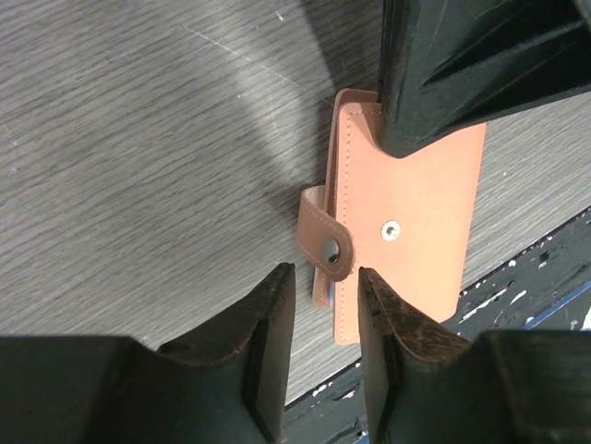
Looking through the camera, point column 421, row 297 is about 18 centimetres away.
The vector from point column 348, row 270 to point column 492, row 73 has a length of 8 centimetres.
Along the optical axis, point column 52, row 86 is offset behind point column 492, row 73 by 2 centimetres.
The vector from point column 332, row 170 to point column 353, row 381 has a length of 13 centimetres.
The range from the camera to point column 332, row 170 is 16 centimetres.
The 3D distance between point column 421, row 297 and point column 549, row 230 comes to 12 centimetres.
